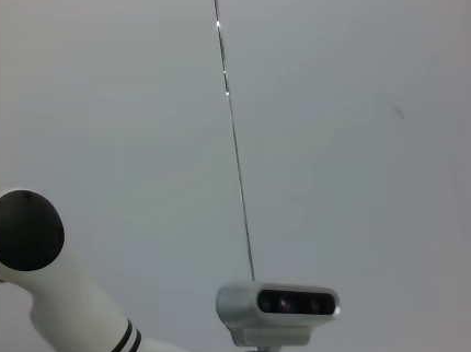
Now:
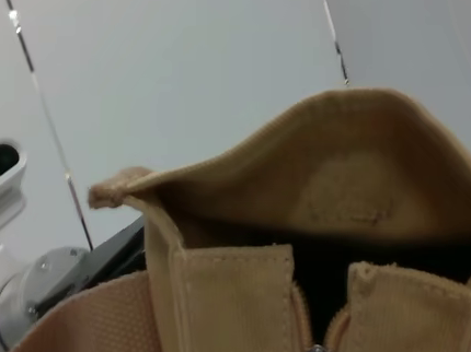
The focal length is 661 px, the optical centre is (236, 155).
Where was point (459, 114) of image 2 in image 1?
out of view
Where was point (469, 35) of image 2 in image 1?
out of view
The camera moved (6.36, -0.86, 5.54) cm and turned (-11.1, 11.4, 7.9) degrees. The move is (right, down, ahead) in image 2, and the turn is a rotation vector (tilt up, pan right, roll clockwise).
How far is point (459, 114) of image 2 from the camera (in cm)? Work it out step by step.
In image 1: out of view, so can't triangulate
Depth by eye ≈ 73.3 cm
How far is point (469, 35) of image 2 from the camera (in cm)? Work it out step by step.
In image 1: out of view, so can't triangulate
Depth by eye ≈ 68.6 cm
